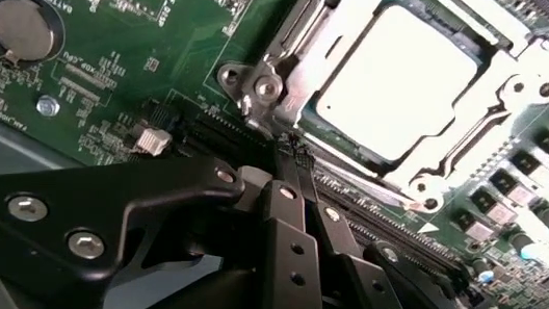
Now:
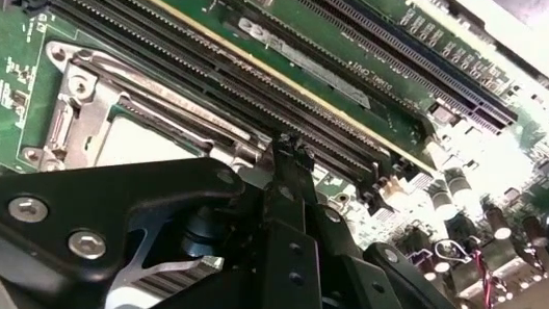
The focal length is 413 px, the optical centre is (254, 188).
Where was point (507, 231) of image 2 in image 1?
out of view
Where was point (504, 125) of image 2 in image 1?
out of view
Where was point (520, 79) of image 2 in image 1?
out of view
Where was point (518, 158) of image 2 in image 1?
out of view
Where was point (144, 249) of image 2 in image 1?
on the gripper
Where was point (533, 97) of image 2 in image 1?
out of view
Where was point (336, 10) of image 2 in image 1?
out of view
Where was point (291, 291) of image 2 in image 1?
on the gripper
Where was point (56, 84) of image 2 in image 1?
out of view
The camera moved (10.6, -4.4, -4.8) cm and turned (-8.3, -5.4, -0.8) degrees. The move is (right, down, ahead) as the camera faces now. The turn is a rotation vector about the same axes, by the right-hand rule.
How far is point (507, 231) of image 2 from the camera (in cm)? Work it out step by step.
Same point in image 1: out of view, so can't triangulate
Depth ≈ 16.2 cm
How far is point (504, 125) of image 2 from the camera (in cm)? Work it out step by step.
Same point in image 1: out of view, so can't triangulate
Depth ≈ 13.6 cm
